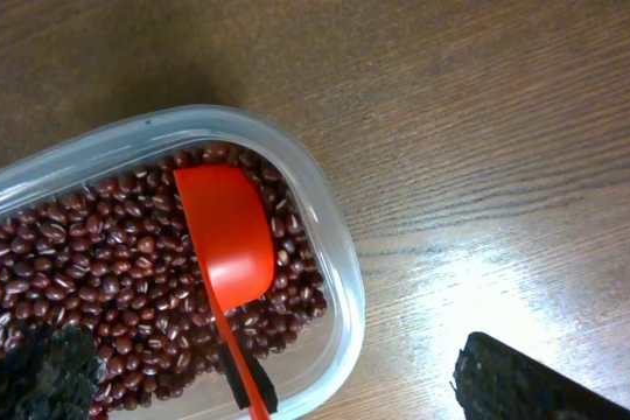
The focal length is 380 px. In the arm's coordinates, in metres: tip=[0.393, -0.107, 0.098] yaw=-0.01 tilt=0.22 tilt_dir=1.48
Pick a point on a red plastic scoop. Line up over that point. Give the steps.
Red plastic scoop: pixel (228, 222)
Going straight down, the gripper lands at: (280, 264)
Error right in the image ≈ -0.019 m
Error up in the image ≈ 0.020 m
Image right, in the arm's axes = (cos(yaw), sin(yaw)) = (cos(-0.01), sin(-0.01)) = (1.000, -0.010)
Image up, in the arm's axes = (-sin(yaw), cos(yaw)) = (0.010, 1.000)
Move = error right * image right + error up * image up = -0.019 * (1.000, -0.010) + 0.020 * (0.010, 1.000) = (-0.019, 0.020) m
Goal = tip + move = (0.393, -0.107) + (-0.019, 0.020) = (0.374, -0.087) m
Length of the move = sqrt((-0.019)^2 + 0.020^2) = 0.028 m
Lined up already (within 0.02 m)? 0.028 >= 0.02, so no
